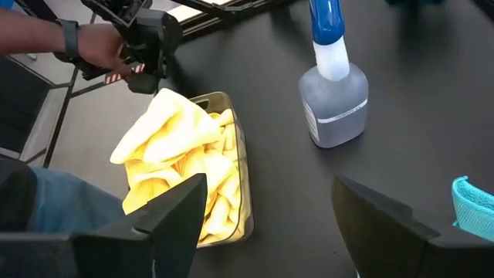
What is the depth gap between the gripper fingertips and the blue towel located at x=472, y=201, along the approach direction only?
1: 2.9 inches 2: 4.6 inches

2

From the jaws, how far left or right is the blue towel located at x=472, y=201?
1: left by 8.5 inches 2: right by 8.5 inches

2

gripper cam: up or down to line up with the blue towel located at x=472, y=201?
1: up 2: down

2

